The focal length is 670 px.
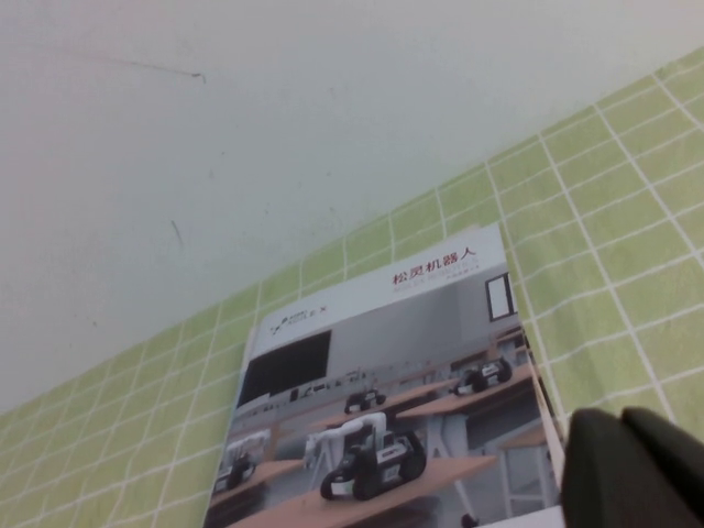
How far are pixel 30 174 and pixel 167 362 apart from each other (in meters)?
0.201

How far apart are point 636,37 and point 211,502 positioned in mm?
470

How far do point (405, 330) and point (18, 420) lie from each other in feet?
1.480

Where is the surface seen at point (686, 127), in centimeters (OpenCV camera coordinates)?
(23.8, -10.6, 47.4)

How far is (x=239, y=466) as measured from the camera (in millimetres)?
436

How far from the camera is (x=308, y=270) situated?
604 mm

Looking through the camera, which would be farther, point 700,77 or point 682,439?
point 700,77

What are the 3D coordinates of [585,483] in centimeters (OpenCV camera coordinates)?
(3.7, 3.2, 10.4)

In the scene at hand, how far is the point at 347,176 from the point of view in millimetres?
598

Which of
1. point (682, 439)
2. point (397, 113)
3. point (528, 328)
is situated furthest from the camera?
point (397, 113)

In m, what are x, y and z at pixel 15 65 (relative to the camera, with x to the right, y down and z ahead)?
(-0.255, -0.163, 0.516)

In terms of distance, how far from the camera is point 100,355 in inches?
28.42

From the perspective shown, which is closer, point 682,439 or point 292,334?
point 682,439

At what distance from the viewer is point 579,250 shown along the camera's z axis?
1.441ft

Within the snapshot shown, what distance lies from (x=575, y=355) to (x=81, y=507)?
376mm

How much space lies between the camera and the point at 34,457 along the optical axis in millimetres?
609

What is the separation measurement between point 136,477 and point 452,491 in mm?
267

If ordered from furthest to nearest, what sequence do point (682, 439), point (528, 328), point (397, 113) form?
point (397, 113) > point (528, 328) > point (682, 439)

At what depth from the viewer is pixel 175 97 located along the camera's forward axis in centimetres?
54.0

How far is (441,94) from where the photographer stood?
55.2cm

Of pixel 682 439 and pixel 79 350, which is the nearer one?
pixel 682 439

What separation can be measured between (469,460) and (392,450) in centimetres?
4.9

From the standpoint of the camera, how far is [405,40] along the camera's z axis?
521mm
